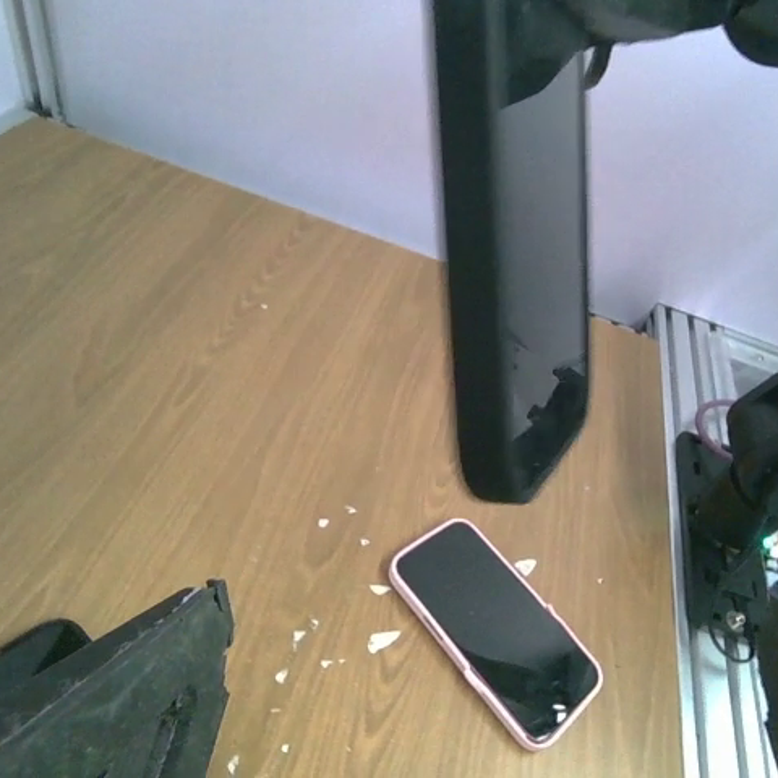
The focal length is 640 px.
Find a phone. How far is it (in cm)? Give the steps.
Pixel: (508, 641)
Edge pixels: (420, 538), (572, 719)
Span in pixels = √((572 − 420)² + (719 − 538)²) = 236 px
Real span ≈ 15.1 cm
Distance from the camera = focal length × real span ÷ span in pixels = 640 × 15.1 ÷ 236 = 40.9 cm
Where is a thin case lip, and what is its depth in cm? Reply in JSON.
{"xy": [399, 584], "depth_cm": 41.8}
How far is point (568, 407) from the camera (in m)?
0.134
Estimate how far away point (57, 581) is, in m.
0.364
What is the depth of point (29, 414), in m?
0.427
